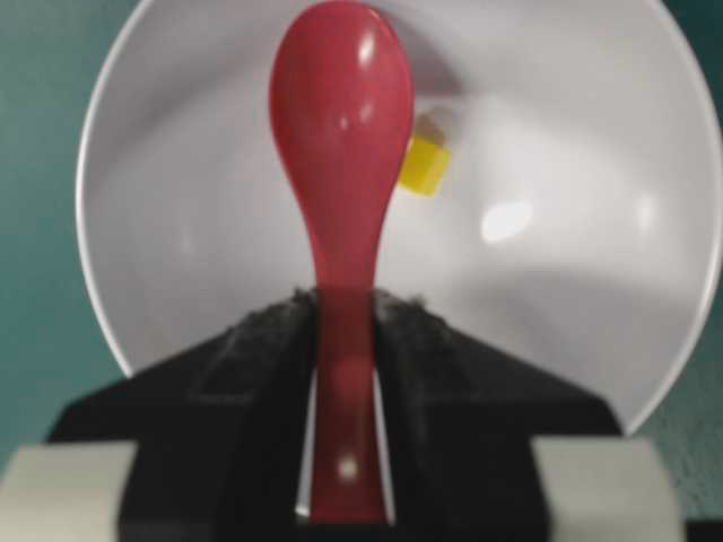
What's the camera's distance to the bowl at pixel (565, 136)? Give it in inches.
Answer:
~8.7 inches.
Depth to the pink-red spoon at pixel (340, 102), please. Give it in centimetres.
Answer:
~17.7 centimetres.
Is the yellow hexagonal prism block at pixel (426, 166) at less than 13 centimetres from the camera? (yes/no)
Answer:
No.
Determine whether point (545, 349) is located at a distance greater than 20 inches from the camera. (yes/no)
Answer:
No.
